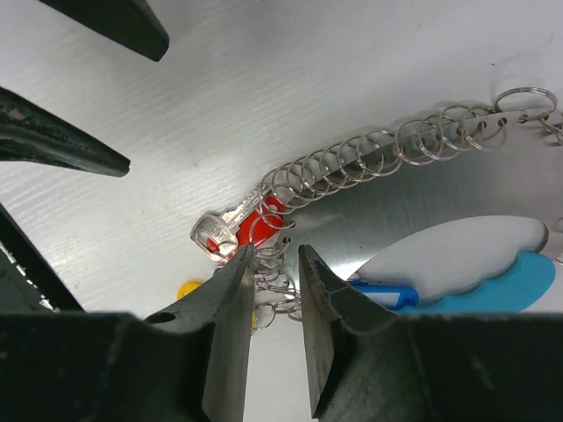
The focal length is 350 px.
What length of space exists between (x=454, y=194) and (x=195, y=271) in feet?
0.481

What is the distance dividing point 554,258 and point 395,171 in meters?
0.108

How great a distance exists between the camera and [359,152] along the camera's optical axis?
170 millimetres

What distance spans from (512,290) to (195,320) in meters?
0.190

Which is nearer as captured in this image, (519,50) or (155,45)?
(155,45)

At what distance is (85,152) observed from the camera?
0.096m

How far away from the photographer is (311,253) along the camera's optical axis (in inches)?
5.18

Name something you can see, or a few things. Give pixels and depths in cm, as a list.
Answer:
- blue tag [387,297]: 19.9 cm

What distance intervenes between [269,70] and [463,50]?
86 mm

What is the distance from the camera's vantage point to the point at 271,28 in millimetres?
150

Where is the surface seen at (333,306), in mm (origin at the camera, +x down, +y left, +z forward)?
(23, -12, 82)

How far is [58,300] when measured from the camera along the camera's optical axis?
0.206m

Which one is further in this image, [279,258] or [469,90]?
[279,258]

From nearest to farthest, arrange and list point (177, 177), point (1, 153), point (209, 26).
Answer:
point (1, 153) → point (209, 26) → point (177, 177)

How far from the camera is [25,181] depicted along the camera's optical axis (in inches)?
7.04

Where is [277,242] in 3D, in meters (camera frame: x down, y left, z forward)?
(0.017, 0.002, 0.190)

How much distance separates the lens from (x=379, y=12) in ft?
0.483

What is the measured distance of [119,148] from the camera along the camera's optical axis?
17.2 cm
